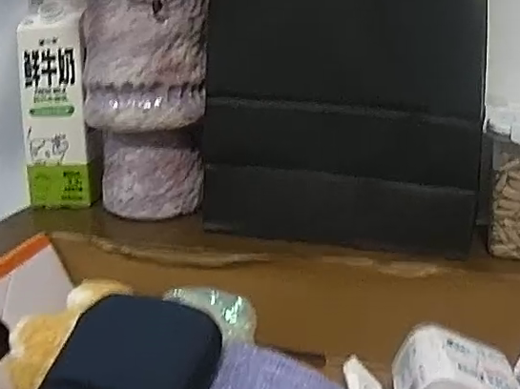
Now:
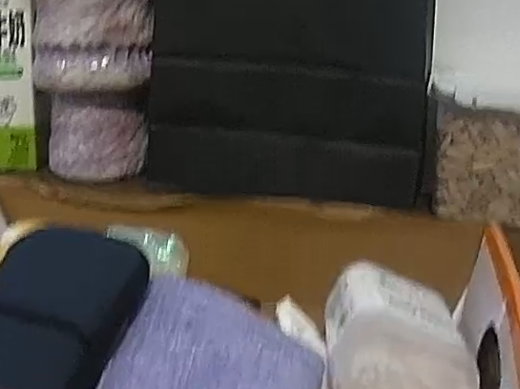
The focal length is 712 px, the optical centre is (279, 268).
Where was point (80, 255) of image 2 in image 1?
[152, 326]
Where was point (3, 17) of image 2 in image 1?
[52, 55]
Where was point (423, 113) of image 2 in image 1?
[478, 153]
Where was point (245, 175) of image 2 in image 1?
[302, 215]
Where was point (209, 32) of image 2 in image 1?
[263, 72]
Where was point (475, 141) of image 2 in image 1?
out of view
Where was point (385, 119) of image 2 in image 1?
[442, 159]
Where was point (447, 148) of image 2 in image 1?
[502, 187]
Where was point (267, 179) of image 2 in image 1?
[324, 219]
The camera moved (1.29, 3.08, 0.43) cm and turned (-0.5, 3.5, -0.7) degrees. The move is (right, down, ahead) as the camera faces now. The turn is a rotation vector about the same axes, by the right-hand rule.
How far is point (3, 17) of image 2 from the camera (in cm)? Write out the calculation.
Same point in image 1: (52, 55)
Lens distortion: too large to triangulate
Estimated depth ≈ 67.3 cm
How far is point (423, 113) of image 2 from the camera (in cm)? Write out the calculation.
Same point in image 1: (478, 153)
Lens distortion: too large to triangulate
Estimated depth ≈ 58.7 cm
